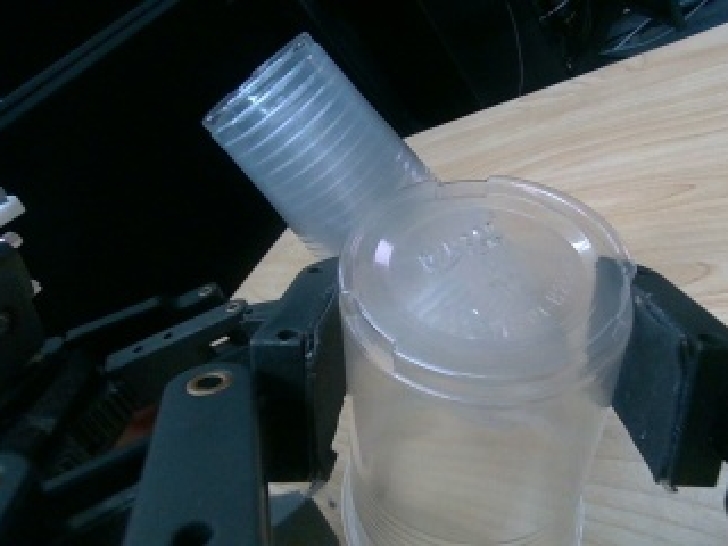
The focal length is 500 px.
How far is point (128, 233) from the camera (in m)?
1.01
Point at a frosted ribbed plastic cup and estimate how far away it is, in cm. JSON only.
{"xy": [296, 126], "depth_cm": 16.3}
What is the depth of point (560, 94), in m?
0.46
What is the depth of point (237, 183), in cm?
114.9
